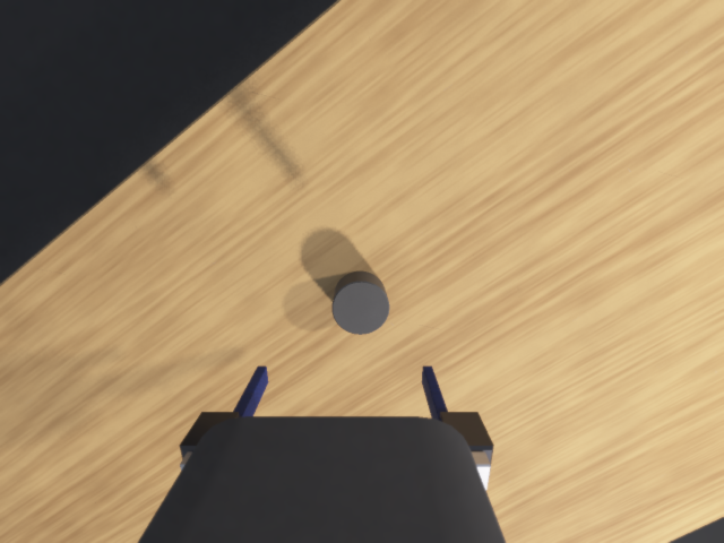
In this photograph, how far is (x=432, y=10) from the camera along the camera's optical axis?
0.186 metres

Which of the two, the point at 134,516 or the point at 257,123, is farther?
the point at 134,516

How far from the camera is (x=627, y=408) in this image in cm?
27.0

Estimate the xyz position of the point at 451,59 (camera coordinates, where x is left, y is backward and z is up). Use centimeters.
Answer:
(-5.5, -19.3, 13.1)

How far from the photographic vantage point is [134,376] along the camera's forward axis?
24.7 cm

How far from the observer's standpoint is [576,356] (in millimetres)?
254

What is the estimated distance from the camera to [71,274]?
223mm

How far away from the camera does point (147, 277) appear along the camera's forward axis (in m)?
0.226

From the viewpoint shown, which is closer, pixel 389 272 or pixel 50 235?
pixel 389 272

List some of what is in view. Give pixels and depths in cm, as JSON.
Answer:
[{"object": "cylinder", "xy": [360, 303], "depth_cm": 20.9}]

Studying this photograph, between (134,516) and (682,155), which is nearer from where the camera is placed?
(682,155)

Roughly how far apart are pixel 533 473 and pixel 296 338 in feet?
0.819

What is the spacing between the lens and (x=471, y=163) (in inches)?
8.29

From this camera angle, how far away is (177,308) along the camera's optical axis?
0.764 ft

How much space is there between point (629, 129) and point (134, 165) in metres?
1.115

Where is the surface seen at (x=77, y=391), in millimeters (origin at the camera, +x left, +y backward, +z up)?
(227, -250, -96)

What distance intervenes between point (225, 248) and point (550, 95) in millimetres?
238

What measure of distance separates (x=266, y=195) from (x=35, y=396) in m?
0.250
